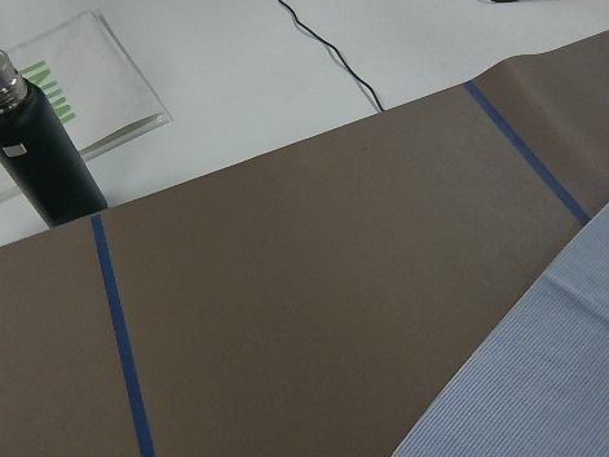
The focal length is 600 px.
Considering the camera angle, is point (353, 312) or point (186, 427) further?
point (353, 312)

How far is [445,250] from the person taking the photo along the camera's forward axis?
1.699 feet

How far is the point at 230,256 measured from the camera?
0.53 m

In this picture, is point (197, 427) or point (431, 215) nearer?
point (197, 427)

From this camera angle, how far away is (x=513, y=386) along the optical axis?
44.3cm

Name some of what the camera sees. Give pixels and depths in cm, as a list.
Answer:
- sleeve (576, 423): 42.5 cm
- dark bottle (25, 144): 58.2 cm

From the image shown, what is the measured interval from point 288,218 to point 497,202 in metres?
0.19

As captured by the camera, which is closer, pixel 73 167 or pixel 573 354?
pixel 573 354

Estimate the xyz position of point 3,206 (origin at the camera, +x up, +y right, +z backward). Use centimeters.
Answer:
(2.7, -37.5, -74.0)

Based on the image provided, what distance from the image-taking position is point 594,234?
509mm

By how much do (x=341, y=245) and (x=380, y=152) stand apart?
0.12m

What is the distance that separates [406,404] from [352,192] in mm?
205

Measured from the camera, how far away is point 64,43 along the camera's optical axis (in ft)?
3.00

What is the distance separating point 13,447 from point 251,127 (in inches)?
18.45

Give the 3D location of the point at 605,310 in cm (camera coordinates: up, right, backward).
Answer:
(-6.3, 23.4, -47.1)

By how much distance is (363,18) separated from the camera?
34.71 inches

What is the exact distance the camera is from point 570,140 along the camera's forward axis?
576 millimetres

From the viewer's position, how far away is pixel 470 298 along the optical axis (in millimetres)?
490
